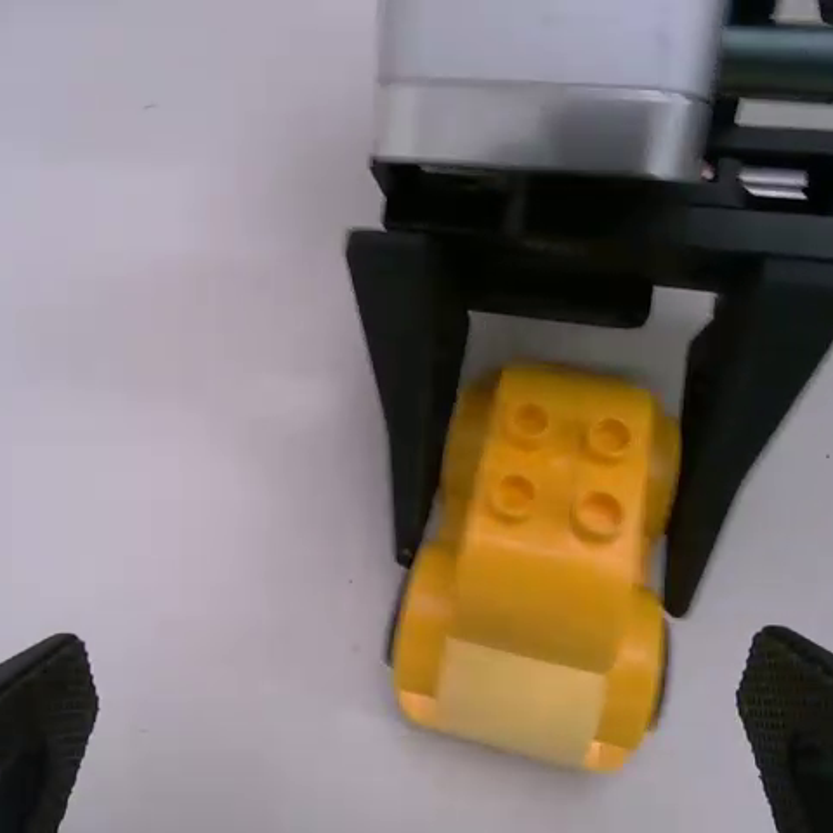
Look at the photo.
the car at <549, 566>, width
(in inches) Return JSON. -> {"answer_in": 2.0}
